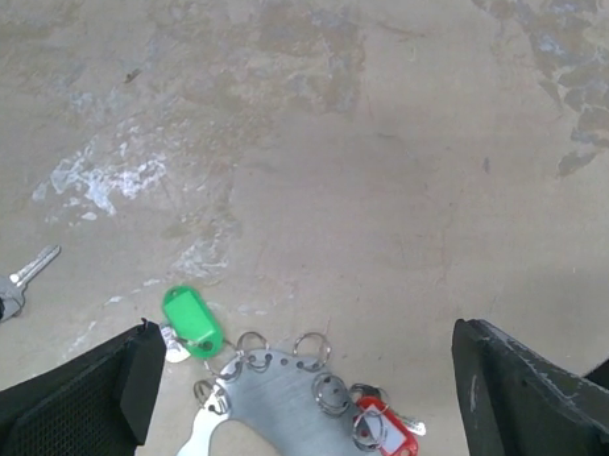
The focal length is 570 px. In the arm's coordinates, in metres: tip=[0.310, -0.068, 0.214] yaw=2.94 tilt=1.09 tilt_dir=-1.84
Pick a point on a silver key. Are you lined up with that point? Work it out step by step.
Silver key: pixel (5, 286)
Spot straight below the gripper: (279, 355)
Gap right in the picture: about -0.159 m
Gap up in the picture: about 0.036 m
Picture right, in the arm's axes = (cos(yaw), sin(yaw)) = (cos(2.94), sin(2.94)) = (-0.980, 0.200)
Picture up, in the arm's axes = (-sin(yaw), cos(yaw)) = (-0.200, -0.980)
Move = gap right * picture right + gap up * picture up = -0.159 * (-0.980, 0.200) + 0.036 * (-0.200, -0.980) = (0.149, -0.067) m
New position = tip + move = (0.310, -0.068) + (0.149, -0.067) = (0.459, -0.135) m
Length of the move = sqrt(0.149^2 + (-0.067)^2) = 0.163 m
Lined up (within 0.02 m)? 0.163 >= 0.02, so no
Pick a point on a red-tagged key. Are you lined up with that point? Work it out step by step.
Red-tagged key: pixel (389, 431)
Spot straight below the gripper: (279, 355)
Gap right in the picture: about 0.067 m
Gap up in the picture: about -0.044 m
Picture right, in the arm's axes = (cos(yaw), sin(yaw)) = (cos(2.94), sin(2.94)) = (-0.980, 0.200)
Picture up, in the arm's axes = (-sin(yaw), cos(yaw)) = (-0.200, -0.980)
Move = gap right * picture right + gap up * picture up = 0.067 * (-0.980, 0.200) + (-0.044) * (-0.200, -0.980) = (-0.057, 0.057) m
New position = tip + move = (0.310, -0.068) + (-0.057, 0.057) = (0.253, -0.011) m
Length of the move = sqrt((-0.057)^2 + 0.057^2) = 0.081 m
Lined up (within 0.02 m)? 0.081 >= 0.02, so no
